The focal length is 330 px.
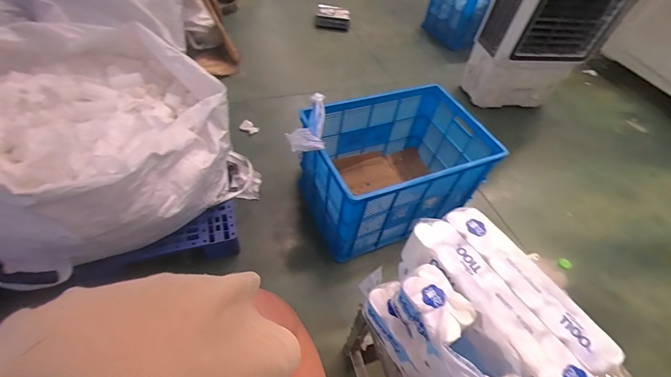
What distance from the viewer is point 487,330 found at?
2.270ft

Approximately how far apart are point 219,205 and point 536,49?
221.7 cm

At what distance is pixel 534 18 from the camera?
1960 millimetres

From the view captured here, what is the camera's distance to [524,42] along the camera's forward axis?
6.829ft

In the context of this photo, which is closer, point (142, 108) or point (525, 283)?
point (525, 283)

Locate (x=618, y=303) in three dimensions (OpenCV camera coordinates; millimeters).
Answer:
(1317, 536, 1513)

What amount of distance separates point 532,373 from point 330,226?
940mm

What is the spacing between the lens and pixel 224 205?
4.796 ft

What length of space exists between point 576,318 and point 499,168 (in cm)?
158.9

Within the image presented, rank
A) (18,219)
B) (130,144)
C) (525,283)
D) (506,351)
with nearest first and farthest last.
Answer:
(506,351), (525,283), (18,219), (130,144)

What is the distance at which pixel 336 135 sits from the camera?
165.8 centimetres

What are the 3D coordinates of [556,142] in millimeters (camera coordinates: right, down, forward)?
(1620, -336, 2383)

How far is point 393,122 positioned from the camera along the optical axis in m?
1.802

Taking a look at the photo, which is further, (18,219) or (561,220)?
(561,220)

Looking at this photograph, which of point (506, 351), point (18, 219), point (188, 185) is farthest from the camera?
point (188, 185)

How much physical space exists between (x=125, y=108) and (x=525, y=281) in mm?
1477

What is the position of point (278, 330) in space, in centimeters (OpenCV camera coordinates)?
(-3.9, 9.6, 22.0)

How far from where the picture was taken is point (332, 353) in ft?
4.127

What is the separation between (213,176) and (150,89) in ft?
1.993

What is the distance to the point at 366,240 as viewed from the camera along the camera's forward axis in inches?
59.70

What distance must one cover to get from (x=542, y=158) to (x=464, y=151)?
0.962 m

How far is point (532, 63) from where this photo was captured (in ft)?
7.435

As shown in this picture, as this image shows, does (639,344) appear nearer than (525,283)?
No
